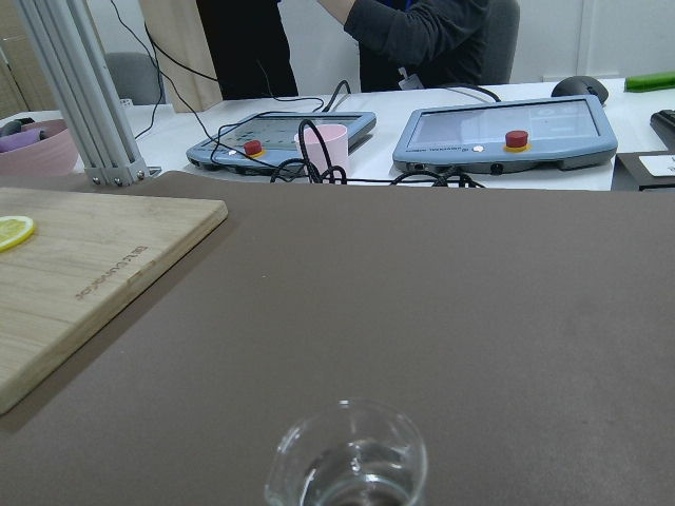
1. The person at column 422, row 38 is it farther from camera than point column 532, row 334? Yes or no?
Yes.
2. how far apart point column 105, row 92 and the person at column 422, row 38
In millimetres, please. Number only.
780
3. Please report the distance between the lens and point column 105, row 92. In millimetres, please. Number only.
508
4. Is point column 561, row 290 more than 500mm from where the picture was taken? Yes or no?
No.
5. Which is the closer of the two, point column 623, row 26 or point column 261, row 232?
point column 261, row 232
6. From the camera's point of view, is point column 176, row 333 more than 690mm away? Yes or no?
No.
